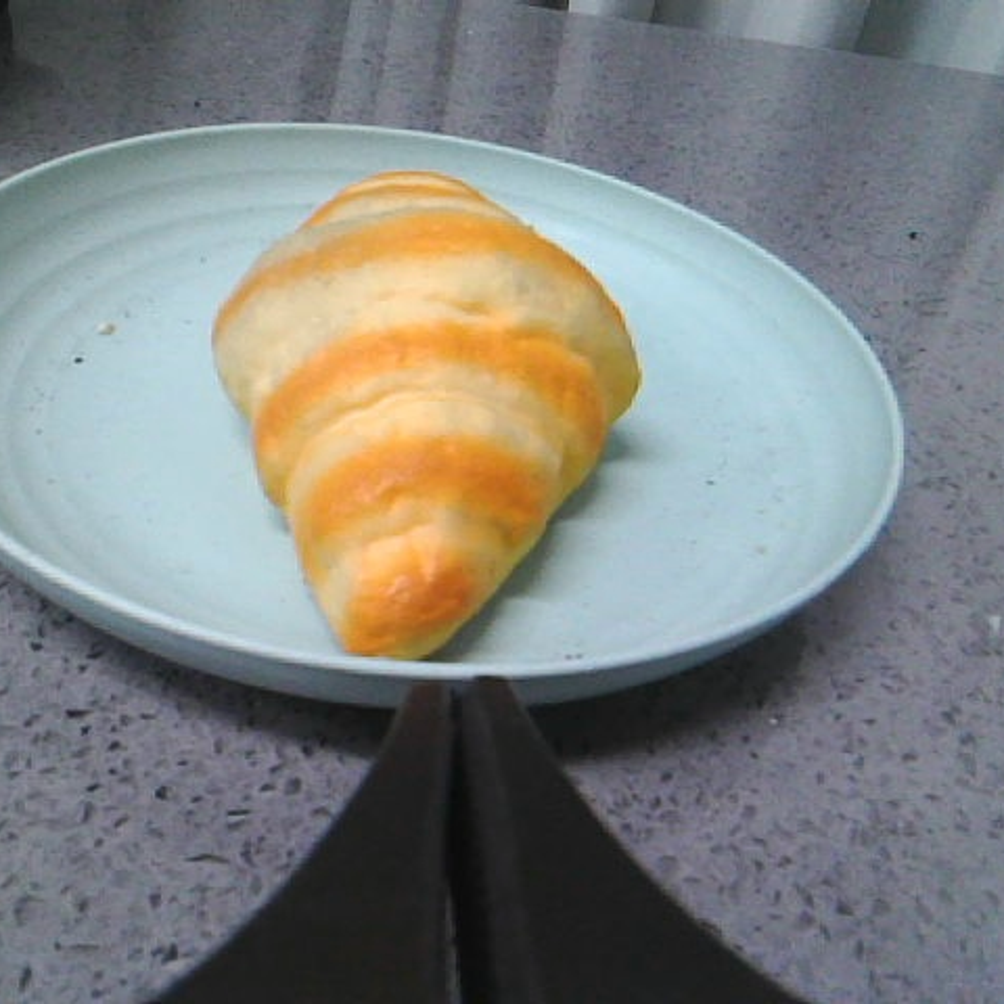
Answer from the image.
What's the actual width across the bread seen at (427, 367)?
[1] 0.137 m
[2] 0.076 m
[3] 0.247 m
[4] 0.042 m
2
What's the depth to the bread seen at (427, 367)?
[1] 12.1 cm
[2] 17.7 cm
2
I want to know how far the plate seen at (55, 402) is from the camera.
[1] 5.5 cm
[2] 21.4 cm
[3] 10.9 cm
2
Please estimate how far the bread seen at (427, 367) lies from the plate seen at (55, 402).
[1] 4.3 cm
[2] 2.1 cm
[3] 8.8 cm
3
